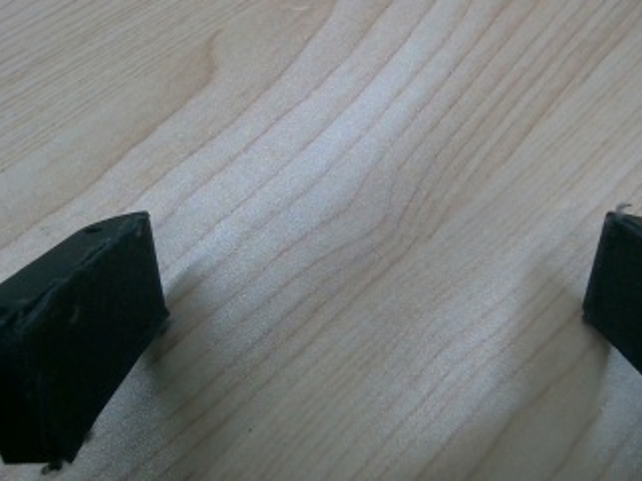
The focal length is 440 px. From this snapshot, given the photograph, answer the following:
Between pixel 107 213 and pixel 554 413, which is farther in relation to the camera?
pixel 107 213

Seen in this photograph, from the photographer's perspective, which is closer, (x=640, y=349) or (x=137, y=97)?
(x=640, y=349)

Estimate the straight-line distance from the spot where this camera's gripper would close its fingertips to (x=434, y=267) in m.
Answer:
0.015

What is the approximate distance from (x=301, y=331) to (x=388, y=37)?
0.298 ft

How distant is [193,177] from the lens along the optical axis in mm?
113

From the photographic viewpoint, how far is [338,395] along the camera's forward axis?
9.2cm

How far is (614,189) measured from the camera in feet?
0.350

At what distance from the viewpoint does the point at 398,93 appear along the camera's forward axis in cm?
12.1

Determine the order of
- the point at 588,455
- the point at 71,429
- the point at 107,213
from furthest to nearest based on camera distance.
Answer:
the point at 107,213 → the point at 588,455 → the point at 71,429

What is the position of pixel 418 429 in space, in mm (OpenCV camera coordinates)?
(20, 39, 88)

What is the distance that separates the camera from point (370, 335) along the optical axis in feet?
0.315

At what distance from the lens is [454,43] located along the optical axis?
0.417 feet

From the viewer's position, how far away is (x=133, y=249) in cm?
7.8

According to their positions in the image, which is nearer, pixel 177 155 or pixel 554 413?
pixel 554 413

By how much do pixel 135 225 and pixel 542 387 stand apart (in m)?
0.088

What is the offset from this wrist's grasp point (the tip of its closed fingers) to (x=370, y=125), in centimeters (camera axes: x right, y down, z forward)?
(-0.3, -3.8, 0.5)

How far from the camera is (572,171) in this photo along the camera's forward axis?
0.109 meters

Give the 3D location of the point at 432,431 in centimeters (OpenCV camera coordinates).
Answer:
(2.3, 3.9, 8.8)

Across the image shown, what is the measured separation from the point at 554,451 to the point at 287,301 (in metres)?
0.064

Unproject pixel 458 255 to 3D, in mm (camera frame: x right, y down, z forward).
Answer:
(33, 4, 102)

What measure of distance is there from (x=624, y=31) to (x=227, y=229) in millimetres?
132

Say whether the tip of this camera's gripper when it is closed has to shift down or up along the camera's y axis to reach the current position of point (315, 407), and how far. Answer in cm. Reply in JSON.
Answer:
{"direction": "down", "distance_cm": 2.9}

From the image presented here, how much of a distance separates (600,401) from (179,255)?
0.325 ft

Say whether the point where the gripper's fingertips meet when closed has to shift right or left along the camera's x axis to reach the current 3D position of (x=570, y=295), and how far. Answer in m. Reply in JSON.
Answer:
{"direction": "right", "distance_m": 0.042}

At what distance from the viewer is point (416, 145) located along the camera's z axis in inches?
4.48

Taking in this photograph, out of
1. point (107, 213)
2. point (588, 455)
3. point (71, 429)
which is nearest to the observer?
point (71, 429)
